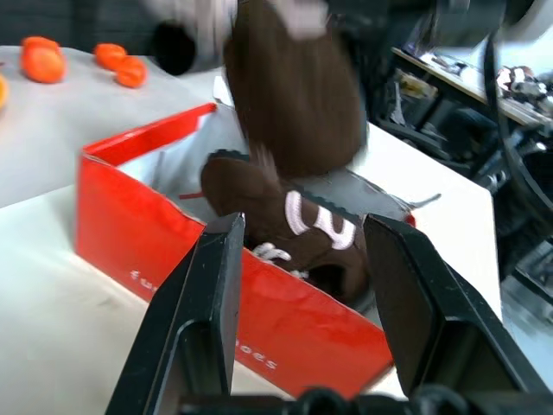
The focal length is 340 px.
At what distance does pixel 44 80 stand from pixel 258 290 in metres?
0.352

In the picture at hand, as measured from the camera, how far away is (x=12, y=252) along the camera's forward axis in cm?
20.0

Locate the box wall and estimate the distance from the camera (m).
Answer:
(163, 251), 0.189 m

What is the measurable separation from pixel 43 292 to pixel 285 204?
0.147 m

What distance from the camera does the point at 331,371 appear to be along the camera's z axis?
183 mm

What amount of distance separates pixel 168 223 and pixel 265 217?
0.057m

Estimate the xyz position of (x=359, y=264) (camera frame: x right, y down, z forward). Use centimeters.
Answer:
(5.0, 3.2, 20.7)

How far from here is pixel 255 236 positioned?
208mm

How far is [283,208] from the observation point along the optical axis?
204 millimetres

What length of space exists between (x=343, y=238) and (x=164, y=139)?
0.458ft

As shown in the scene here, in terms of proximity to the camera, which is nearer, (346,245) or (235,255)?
(235,255)

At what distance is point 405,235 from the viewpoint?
8.0cm

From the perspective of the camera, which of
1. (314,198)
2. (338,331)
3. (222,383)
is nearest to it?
(222,383)

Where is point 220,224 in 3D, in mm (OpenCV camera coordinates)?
(-15, 4, 93)

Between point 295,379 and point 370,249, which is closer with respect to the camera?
point 370,249

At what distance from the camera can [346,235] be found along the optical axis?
209 millimetres

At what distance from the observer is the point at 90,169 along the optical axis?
0.180 meters

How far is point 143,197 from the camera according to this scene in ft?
0.575
